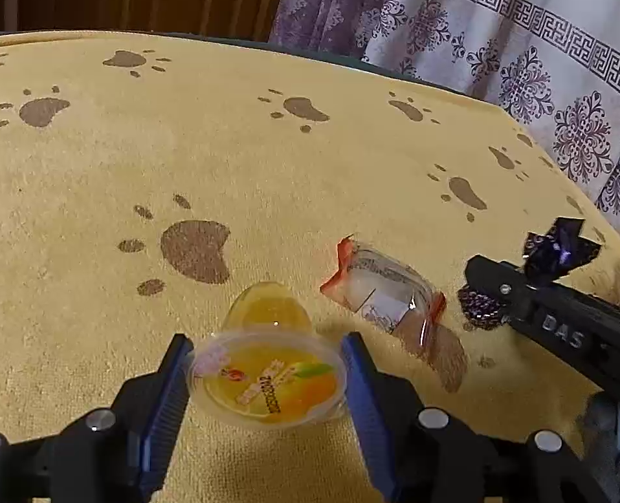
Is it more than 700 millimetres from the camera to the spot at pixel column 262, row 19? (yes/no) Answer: yes
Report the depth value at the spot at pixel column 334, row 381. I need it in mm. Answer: 111
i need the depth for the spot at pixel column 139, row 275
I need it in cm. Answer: 18.0
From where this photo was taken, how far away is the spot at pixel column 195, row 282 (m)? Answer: 0.189
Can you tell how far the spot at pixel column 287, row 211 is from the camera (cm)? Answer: 24.6
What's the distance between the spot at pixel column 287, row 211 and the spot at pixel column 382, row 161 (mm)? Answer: 124
